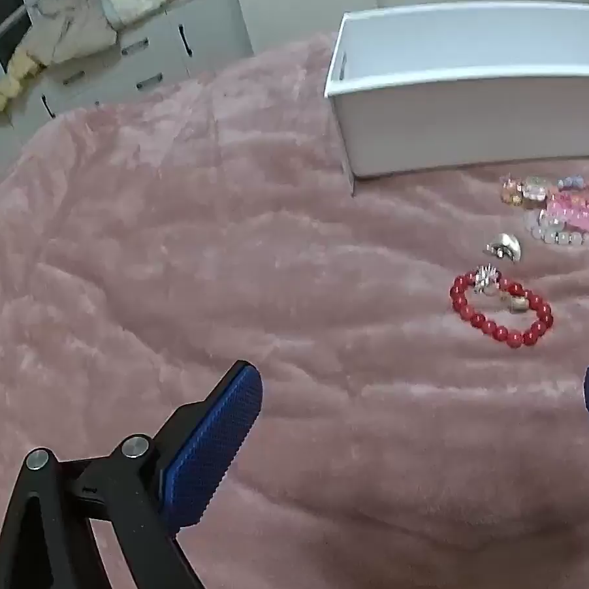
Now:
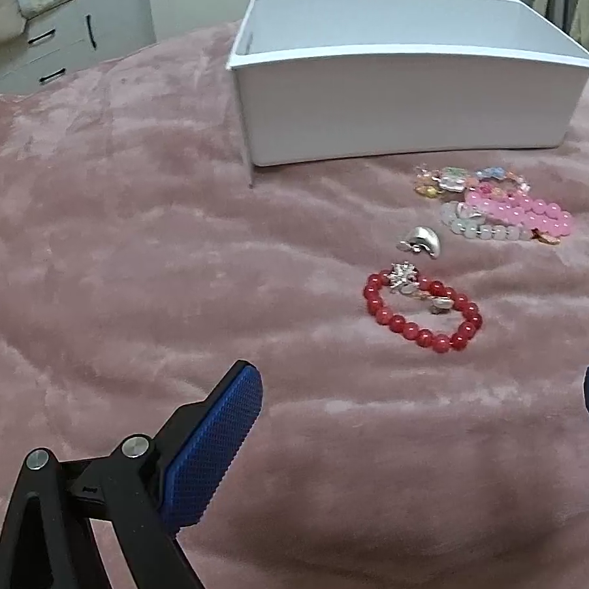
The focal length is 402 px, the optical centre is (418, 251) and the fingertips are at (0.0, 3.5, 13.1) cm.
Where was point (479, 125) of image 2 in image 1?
[561, 136]
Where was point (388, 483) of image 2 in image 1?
[453, 457]
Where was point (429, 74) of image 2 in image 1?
[512, 92]
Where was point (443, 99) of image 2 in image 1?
[526, 114]
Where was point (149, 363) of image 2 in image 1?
[258, 347]
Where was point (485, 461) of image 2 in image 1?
[539, 445]
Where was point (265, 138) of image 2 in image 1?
[364, 152]
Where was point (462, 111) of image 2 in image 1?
[545, 125]
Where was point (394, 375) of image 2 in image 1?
[470, 365]
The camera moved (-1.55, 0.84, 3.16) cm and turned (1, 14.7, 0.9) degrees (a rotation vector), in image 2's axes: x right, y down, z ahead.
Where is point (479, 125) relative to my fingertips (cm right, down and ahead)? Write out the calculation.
In image 1: (561, 136)
Lens distortion: too large to triangulate
Depth ≈ 31.7 cm
Right of the camera ≈ 5.0 cm
Down from the camera ≈ -10.5 cm
From the fingertips = (right, down, depth) - fingertips = (5.0, -10.5, 31.7) - (0.0, 3.5, 13.1) = (5.0, -14.0, 18.6) cm
Between the fingers? no
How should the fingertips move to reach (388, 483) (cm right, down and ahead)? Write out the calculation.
In image 1: (453, 457)
Lens distortion: too large to triangulate
Depth ≈ 17.0 cm
Right of the camera ≈ -1.5 cm
Down from the camera ≈ 11.1 cm
From the fingertips = (right, down, depth) - fingertips = (-1.5, 11.1, 17.0) - (0.0, 3.5, 13.1) = (-1.5, 7.6, 3.9) cm
Between the fingers? no
